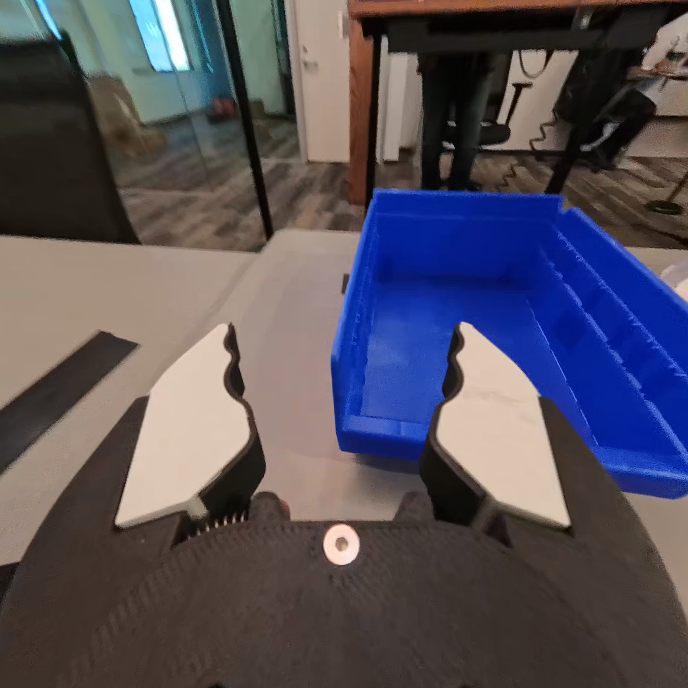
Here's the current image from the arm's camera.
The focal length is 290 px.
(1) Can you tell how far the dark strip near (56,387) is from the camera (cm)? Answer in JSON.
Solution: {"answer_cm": 33}
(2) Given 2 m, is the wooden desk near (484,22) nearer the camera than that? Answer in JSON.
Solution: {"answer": true}
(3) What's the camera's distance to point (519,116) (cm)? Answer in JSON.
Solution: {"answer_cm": 338}
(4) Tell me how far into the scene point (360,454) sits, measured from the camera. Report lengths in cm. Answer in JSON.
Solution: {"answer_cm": 22}
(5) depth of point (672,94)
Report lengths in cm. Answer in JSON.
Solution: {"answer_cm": 317}
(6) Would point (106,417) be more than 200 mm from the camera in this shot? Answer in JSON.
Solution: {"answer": true}
